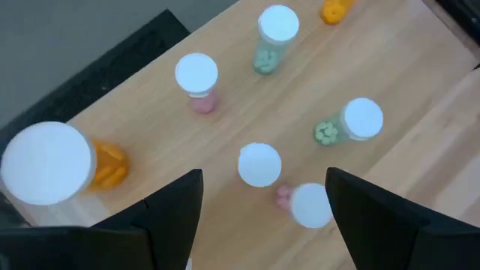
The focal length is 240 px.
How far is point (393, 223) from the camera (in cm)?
6.5
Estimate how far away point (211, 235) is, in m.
0.19
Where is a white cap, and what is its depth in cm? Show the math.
Position in the image: (49, 158)
Endpoints: (28, 127), (67, 198)
Apparent span = sqrt((67 - 28)^2 + (198 - 127)^2) = 81 px
Physical span ≈ 4.4 cm
Depth = focal length * physical span / apparent span = 240 * 4.4 / 81 = 13.0 cm
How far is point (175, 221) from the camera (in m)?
0.07
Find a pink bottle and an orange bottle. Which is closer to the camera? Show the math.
Pink bottle: at (196, 70), depth ≈ 14.8 cm
Orange bottle: at (331, 16), depth ≈ 22.2 cm
Comparison: 14.8 < 22.2
Closer: pink bottle
